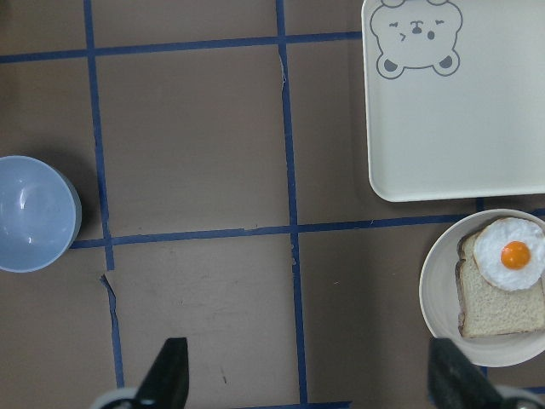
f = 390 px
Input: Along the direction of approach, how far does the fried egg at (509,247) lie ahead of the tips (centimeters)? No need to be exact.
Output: 32 centimeters
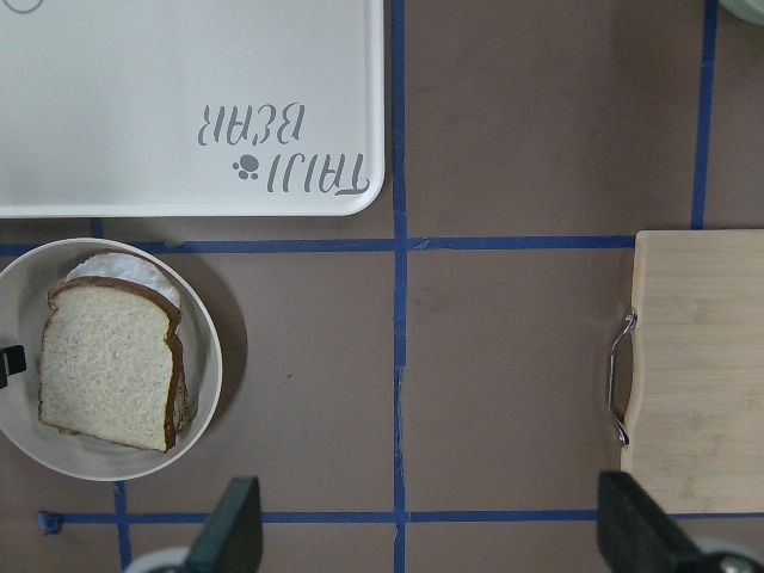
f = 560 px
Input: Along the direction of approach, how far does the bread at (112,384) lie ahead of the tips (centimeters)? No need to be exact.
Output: 26 centimeters
